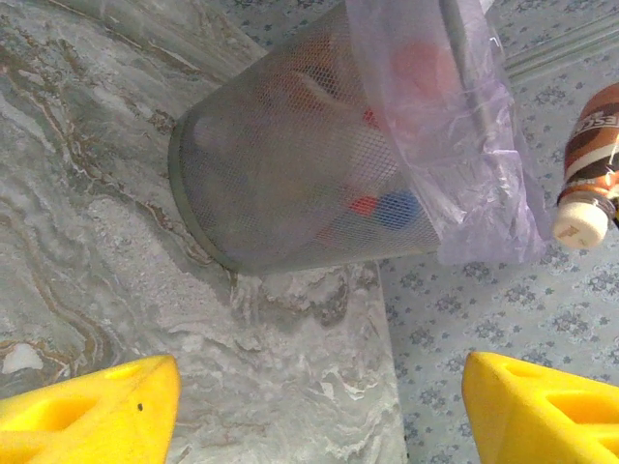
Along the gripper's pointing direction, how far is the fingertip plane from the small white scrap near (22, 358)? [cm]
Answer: 11.0
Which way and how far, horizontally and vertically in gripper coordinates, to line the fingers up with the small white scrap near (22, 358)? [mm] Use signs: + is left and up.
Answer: +188, -103
